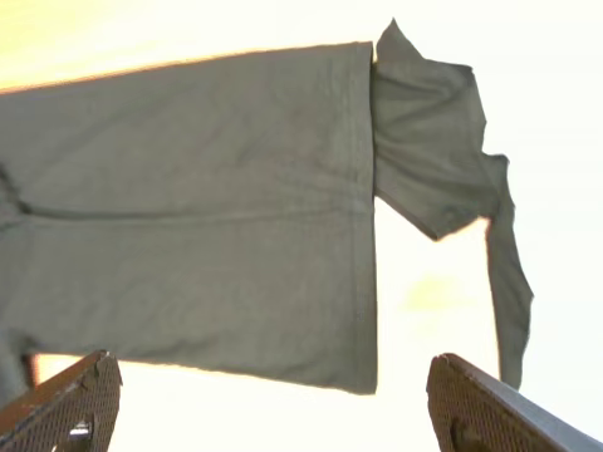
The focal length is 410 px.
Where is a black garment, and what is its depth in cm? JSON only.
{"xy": [127, 214], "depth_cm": 44.6}
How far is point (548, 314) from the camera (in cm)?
32.3
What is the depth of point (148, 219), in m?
0.439
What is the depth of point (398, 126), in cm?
35.9
